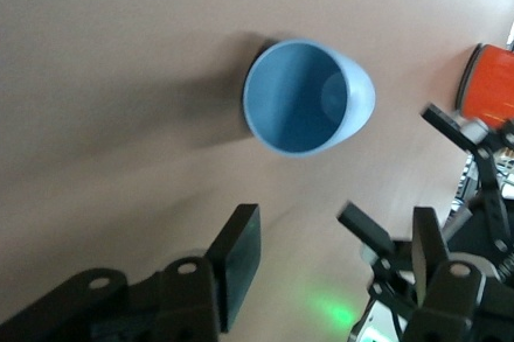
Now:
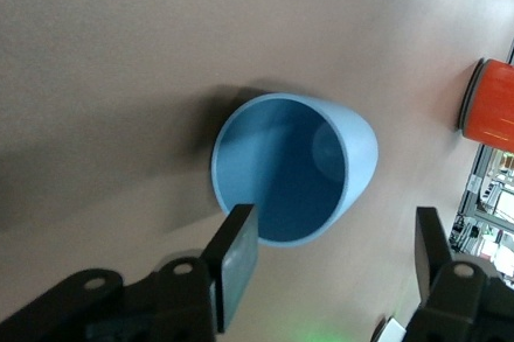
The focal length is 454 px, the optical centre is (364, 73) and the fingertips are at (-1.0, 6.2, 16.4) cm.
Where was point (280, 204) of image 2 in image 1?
[296, 124]
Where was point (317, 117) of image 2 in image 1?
[328, 64]
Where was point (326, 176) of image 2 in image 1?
[330, 118]
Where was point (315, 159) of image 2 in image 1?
[323, 104]
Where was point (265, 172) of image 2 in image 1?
[283, 108]
